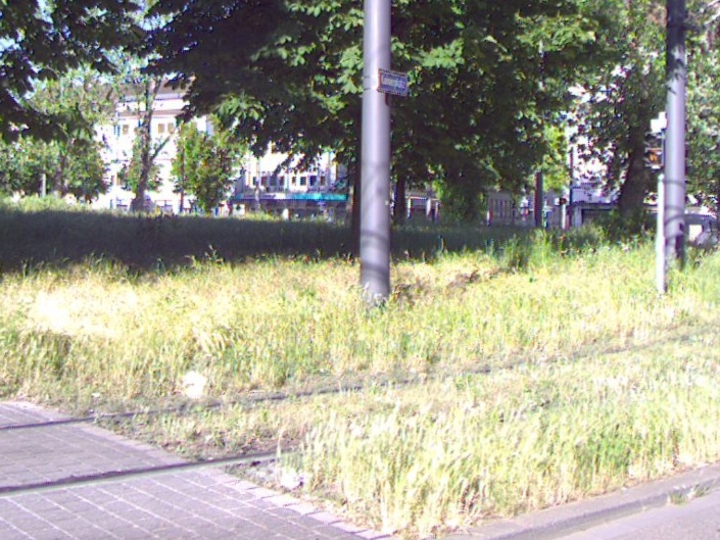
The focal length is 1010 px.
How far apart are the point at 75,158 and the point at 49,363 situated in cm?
6176

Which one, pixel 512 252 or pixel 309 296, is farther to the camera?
pixel 512 252

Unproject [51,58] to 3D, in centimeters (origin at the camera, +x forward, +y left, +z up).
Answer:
(1102, 351, 233)

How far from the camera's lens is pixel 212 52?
16.1 meters

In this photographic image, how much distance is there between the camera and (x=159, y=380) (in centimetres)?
840

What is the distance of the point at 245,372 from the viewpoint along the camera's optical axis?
29.3ft

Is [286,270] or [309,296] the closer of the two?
[309,296]

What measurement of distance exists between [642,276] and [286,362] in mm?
9555

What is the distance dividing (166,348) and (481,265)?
838cm

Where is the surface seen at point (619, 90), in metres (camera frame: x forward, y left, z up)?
(30.81, -7.33, 5.04)

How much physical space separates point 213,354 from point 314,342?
1514mm

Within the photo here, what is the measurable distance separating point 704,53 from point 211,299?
969 inches

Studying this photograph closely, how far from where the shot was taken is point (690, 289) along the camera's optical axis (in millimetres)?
17137

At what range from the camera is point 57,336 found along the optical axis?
866cm

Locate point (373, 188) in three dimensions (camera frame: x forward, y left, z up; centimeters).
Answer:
(1230, -13, 94)

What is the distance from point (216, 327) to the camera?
32.3 feet

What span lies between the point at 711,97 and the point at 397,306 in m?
21.8

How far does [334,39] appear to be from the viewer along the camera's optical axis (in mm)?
14264

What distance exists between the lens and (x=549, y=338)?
1244 cm

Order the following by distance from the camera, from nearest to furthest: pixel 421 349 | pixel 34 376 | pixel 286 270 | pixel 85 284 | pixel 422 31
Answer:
pixel 34 376, pixel 421 349, pixel 85 284, pixel 286 270, pixel 422 31

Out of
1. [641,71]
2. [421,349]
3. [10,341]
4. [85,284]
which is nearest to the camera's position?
[10,341]

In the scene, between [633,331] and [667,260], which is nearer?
[633,331]

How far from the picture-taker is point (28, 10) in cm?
1082
